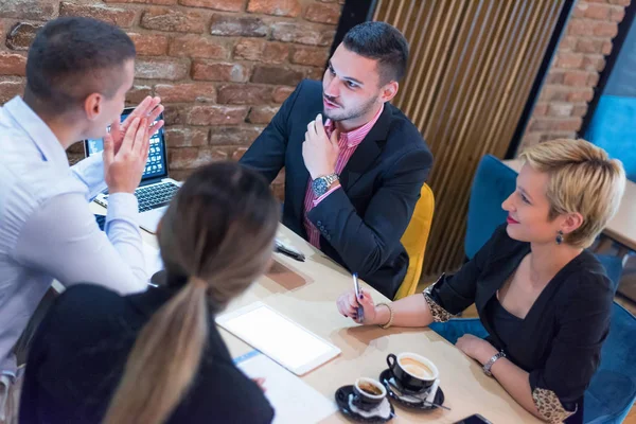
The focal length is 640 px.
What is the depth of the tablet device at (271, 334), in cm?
147.0
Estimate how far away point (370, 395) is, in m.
1.30
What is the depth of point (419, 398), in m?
1.39
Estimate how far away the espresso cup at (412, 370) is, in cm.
140.3
